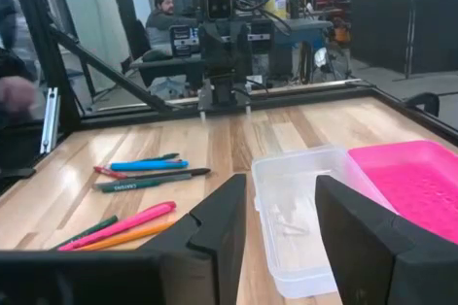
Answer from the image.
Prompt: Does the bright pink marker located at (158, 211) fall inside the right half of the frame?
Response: no

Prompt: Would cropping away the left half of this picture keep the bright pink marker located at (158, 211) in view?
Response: no

